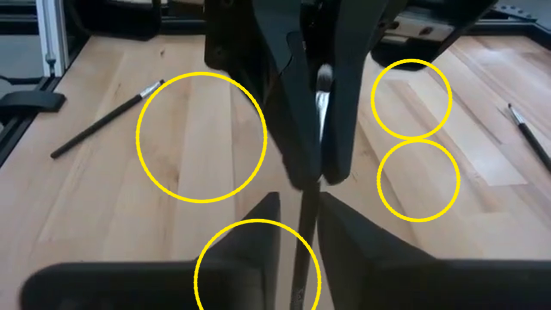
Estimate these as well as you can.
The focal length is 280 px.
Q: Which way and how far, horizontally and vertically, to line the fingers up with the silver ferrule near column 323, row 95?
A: Just 7 millimetres to the right and 41 millimetres up.
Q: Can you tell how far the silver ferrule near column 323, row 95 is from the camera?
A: I'd say 97 millimetres.
